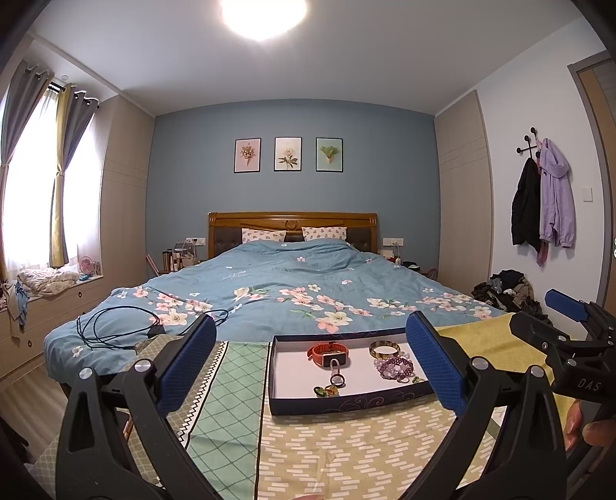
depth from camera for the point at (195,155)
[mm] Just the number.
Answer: 2386
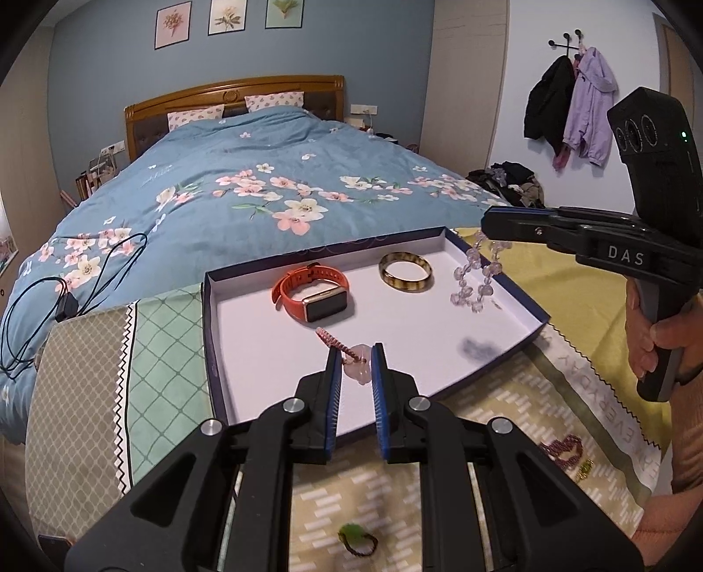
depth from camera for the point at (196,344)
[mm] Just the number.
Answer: 206
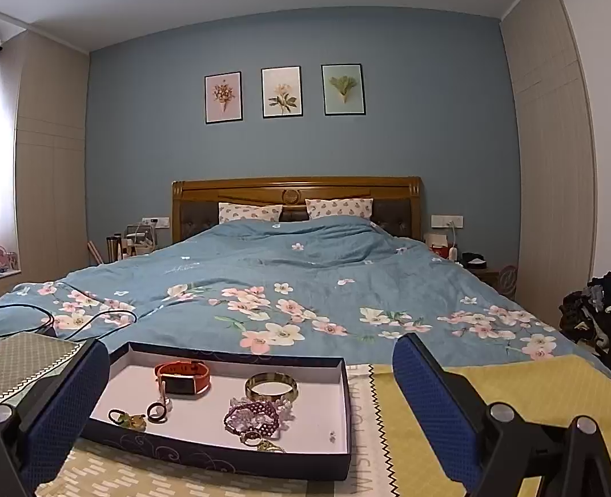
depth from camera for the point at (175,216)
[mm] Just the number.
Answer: 2485
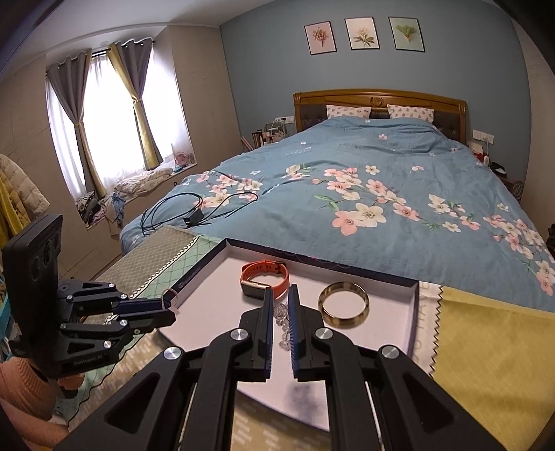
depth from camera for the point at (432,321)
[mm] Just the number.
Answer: 183
